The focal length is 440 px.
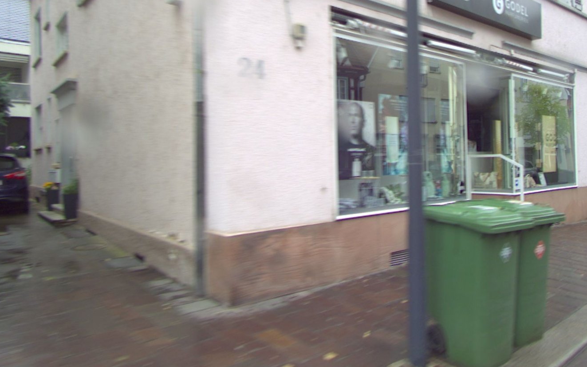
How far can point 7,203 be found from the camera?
11.6 metres

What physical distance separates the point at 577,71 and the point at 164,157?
9.27m

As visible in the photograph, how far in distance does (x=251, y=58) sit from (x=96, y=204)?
5.46 metres

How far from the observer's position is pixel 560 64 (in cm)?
913

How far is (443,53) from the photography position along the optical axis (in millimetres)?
6497

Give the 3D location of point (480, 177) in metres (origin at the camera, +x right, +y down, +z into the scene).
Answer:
(3.65, -0.12, 8.55)

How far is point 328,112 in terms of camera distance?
5.18 m

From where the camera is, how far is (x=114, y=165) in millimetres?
7462

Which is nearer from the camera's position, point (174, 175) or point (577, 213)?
point (174, 175)

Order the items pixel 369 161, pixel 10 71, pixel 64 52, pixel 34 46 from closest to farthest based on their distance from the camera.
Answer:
pixel 369 161 → pixel 64 52 → pixel 34 46 → pixel 10 71

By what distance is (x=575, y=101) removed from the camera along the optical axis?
31.7 ft

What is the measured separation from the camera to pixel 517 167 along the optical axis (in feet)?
26.0

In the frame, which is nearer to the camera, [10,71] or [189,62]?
[189,62]

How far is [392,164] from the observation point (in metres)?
6.74

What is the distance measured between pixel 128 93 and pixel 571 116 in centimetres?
928

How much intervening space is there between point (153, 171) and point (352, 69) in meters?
4.74

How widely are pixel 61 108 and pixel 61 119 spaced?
0.88 feet

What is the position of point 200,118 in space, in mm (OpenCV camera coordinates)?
(-974, -657, 4595)

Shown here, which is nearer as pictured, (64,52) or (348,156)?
(348,156)

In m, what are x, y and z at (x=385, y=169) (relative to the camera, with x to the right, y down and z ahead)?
(1.41, -0.21, 6.70)

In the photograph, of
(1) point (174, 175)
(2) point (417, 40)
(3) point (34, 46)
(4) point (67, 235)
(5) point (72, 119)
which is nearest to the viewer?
(2) point (417, 40)

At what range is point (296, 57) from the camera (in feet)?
16.0

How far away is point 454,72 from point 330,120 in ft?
10.3
